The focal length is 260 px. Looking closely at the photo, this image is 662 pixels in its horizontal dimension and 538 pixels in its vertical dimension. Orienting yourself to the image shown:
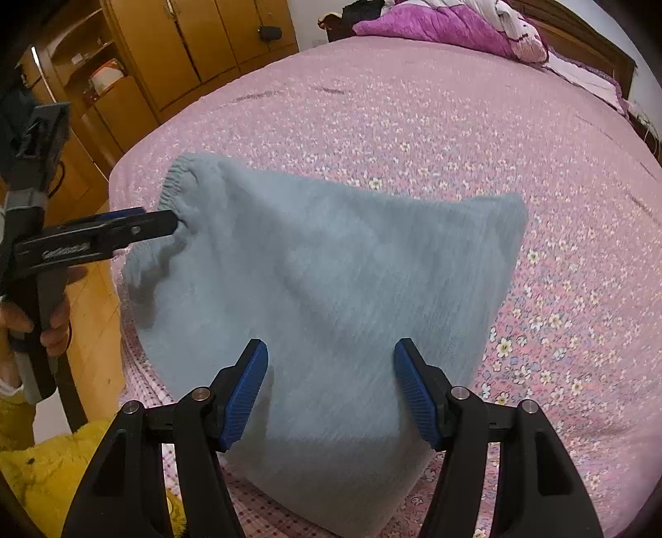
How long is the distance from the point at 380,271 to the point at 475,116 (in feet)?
0.966

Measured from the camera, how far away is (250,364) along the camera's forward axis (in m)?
0.093

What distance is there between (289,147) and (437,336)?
24.3 centimetres

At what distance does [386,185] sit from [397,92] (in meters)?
0.244

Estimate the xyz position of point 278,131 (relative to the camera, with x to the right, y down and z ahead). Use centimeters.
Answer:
(-6.8, -18.5, 28.2)

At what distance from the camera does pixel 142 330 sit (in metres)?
0.153

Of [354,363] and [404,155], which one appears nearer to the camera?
[354,363]

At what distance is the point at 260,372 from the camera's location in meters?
0.101

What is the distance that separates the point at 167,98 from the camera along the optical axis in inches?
42.49

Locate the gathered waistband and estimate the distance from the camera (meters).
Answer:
(178,186), 0.168 meters

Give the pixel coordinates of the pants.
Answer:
[331, 257]

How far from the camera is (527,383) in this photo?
0.349 feet

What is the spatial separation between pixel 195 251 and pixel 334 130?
8.10 inches

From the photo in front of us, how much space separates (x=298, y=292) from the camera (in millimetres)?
139

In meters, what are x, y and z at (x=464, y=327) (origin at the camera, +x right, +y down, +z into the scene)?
(0.066, 0.025, 0.114)

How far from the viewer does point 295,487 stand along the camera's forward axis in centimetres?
9.5

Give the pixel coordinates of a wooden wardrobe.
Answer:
(186,45)

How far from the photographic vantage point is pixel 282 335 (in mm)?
134

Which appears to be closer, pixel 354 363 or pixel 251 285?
pixel 354 363

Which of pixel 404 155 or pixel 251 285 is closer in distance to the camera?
pixel 251 285
